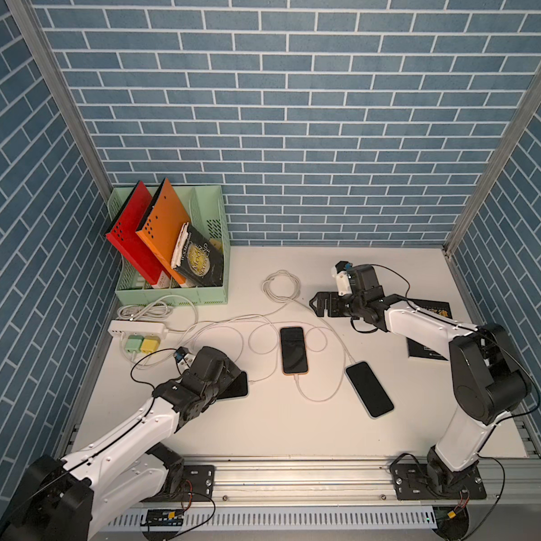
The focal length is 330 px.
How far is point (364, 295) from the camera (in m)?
0.746
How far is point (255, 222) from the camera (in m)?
1.179
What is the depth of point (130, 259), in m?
0.913
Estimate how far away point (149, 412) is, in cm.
55.6
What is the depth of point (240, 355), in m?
0.956
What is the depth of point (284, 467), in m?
0.784
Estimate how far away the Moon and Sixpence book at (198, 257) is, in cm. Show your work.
Edges: (196, 284), (200, 230)
Actual span ≈ 16.7 cm
Span in the image = sqrt((200 - 196)^2 + (284 - 230)^2) = 54 px
Distance = focal length * actual span / span in the image = 330 * 16.7 / 54 = 102.1 cm
